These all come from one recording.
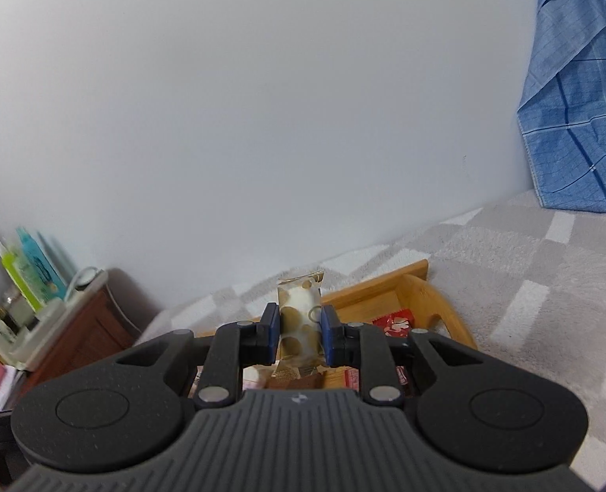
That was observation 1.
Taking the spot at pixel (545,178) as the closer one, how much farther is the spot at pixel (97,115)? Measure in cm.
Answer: 5.3 centimetres.
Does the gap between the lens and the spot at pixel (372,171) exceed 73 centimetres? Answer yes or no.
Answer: No.
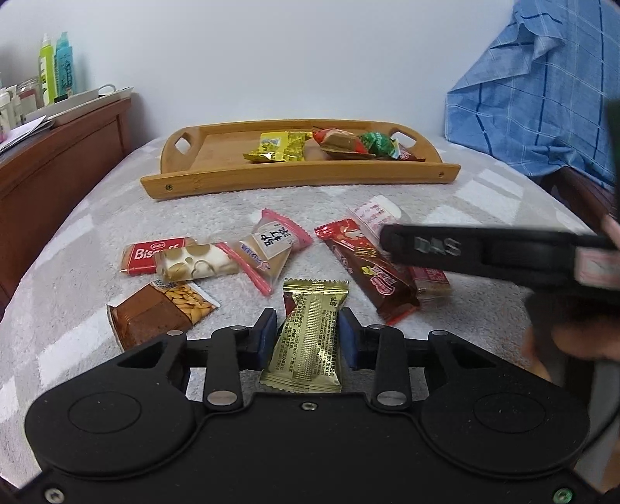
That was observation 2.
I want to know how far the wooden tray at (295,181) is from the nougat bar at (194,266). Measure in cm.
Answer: 15.7 centimetres.
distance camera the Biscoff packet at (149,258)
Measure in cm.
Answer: 20.1 centimetres.
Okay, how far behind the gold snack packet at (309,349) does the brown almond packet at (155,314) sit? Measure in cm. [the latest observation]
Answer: 2.5 centimetres.
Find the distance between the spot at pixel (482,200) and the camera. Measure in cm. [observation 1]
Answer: 41.7 centimetres.
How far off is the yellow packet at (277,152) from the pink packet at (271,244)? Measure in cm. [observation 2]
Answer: 18.9 centimetres.
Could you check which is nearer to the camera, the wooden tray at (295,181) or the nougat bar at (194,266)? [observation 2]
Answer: The nougat bar.
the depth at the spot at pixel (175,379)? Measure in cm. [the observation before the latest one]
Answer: 6.7 centimetres.
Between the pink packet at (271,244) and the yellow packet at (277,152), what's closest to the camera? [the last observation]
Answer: The pink packet.
